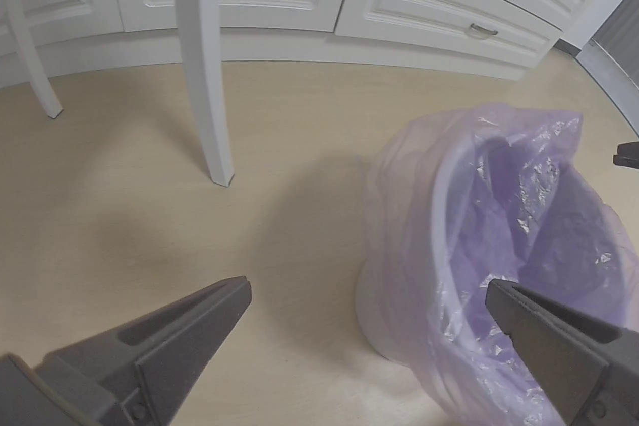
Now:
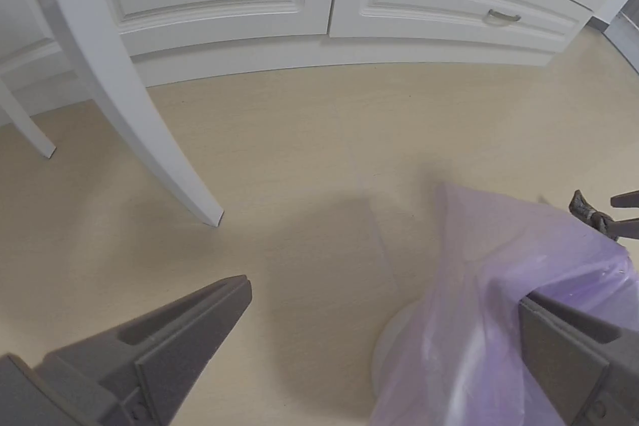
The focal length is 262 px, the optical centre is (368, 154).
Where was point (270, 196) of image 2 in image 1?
[277, 164]
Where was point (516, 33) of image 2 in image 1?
[493, 46]
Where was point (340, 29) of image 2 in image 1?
[345, 29]
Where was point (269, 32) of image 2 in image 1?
[284, 24]
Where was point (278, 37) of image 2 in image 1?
[290, 30]
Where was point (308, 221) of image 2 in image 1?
[311, 187]
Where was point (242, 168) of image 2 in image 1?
[251, 139]
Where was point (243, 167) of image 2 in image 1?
[252, 137]
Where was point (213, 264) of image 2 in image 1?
[221, 221]
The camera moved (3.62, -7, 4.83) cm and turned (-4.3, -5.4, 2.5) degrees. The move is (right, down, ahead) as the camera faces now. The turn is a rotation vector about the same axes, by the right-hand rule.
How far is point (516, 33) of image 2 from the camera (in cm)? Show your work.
Match in image 1: (493, 46)
Lens distortion: too large to triangulate
Estimated depth ≈ 59.1 cm
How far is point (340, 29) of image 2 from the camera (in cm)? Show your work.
Match in image 1: (345, 29)
Lens distortion: too large to triangulate
Estimated depth ≈ 44.2 cm
